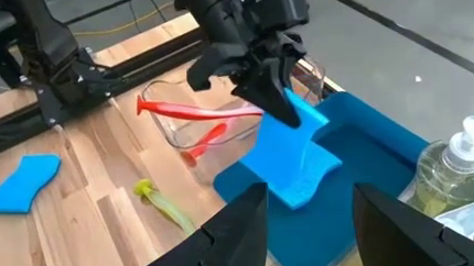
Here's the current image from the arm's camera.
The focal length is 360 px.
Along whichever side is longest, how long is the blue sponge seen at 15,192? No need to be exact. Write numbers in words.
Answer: eleven centimetres
